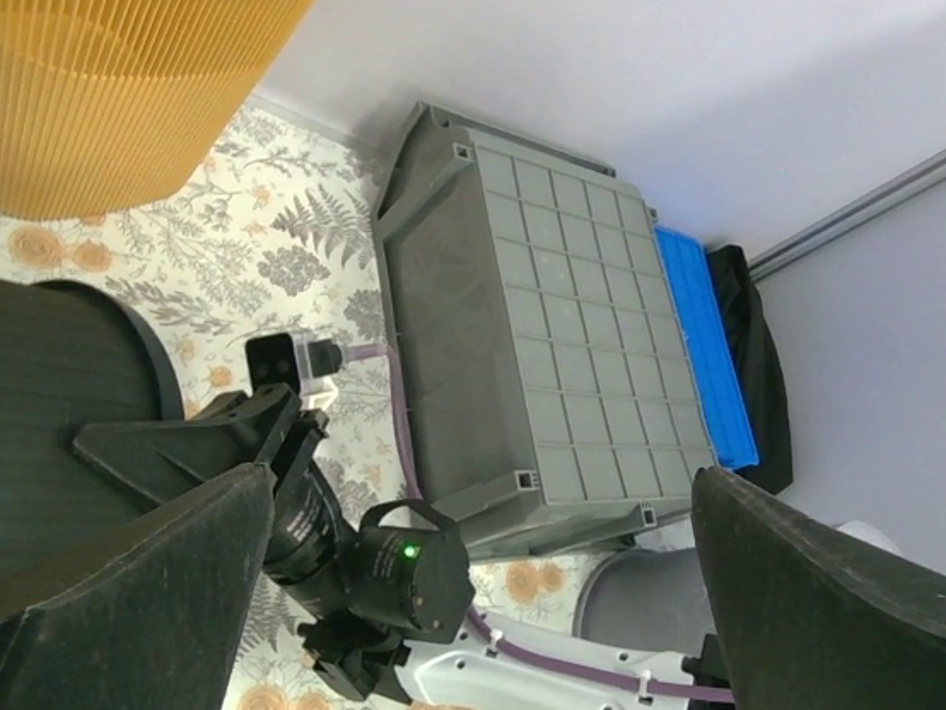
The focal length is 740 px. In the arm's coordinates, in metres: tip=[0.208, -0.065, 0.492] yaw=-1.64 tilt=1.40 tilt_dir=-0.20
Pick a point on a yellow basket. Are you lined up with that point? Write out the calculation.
Yellow basket: at (81, 69)
Where the gripper would land if lowered straight down: (69, 677)
Offset right in the picture ≈ -0.105 m
Offset up in the picture ≈ 0.316 m
Picture right, in the arm's axes = (cos(yaw), sin(yaw)) = (cos(-1.64), sin(-1.64)) = (-0.069, -0.998)
Picture up, in the arm's axes = (-sin(yaw), cos(yaw)) = (0.998, -0.069)
Move = offset right × picture right + offset up × picture up = -0.105 × (-0.069, -0.998) + 0.316 × (0.998, -0.069) = (0.323, 0.083) m
New position = tip + move = (0.208, -0.065) + (0.323, 0.083) = (0.531, 0.018) m
Distance to move = √(0.323² + 0.083²) = 0.333 m
Lined up (within 0.02 m)? 0.333 ≥ 0.02, so no
